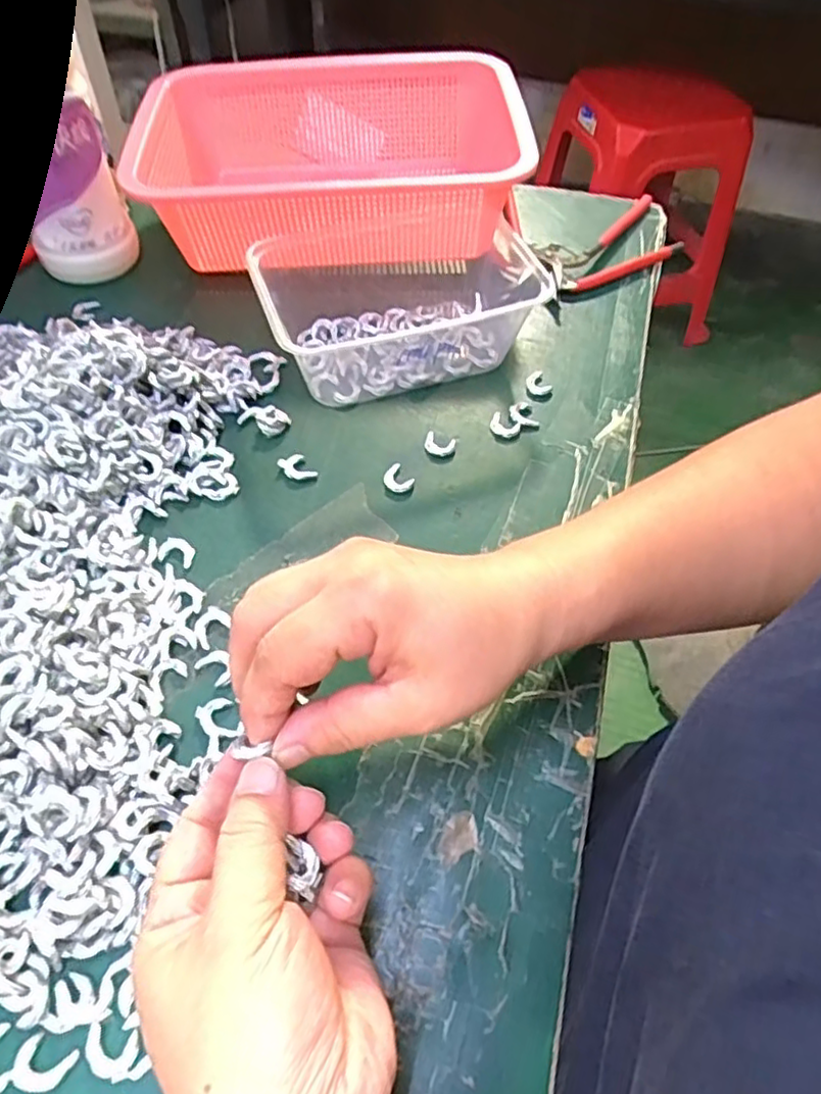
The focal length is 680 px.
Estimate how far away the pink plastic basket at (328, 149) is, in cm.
49.1
